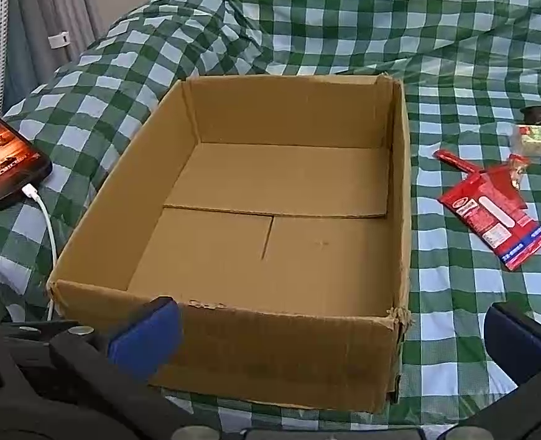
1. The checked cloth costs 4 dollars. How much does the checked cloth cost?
4 dollars
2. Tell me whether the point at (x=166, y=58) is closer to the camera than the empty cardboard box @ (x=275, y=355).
No
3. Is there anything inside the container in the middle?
No, it is empty.
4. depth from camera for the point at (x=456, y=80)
~71.5 centimetres
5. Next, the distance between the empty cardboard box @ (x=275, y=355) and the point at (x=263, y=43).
~62.4 centimetres
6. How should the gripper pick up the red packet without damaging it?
Pinch it gently by an edge
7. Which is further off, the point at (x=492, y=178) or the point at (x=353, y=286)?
The point at (x=492, y=178)
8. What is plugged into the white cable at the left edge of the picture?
A phone or similar device
